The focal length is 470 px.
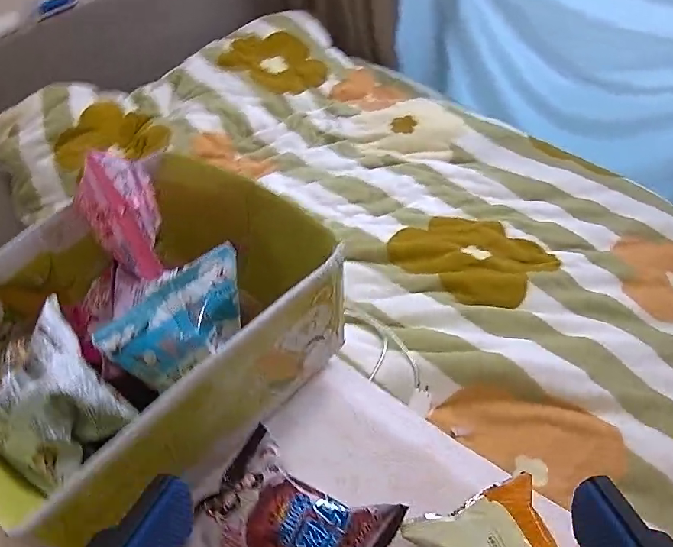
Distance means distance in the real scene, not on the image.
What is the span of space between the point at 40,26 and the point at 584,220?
1.369 m

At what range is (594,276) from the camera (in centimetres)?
71.8

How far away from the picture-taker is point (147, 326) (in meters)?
0.296

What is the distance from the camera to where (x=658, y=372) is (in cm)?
56.6

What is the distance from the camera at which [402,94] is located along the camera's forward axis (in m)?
1.221

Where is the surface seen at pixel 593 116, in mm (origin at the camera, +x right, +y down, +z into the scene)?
(721, -485, 1163)

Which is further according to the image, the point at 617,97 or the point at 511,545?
the point at 617,97

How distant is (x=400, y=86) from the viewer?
127.2 centimetres

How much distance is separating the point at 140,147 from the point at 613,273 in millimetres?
996

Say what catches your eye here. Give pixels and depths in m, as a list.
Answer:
- dark red-and-blue bag (302, 539): 0.227 m

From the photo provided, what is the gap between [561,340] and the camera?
61.3 cm

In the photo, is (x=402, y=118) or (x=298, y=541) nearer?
(x=298, y=541)

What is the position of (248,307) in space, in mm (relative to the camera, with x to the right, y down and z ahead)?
(-81, 30, 429)

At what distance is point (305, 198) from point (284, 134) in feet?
0.854

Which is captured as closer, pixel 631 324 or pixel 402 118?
pixel 631 324

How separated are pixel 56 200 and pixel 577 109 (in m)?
1.364

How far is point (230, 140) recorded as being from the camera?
1.048 m

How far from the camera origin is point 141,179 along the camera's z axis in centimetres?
36.2
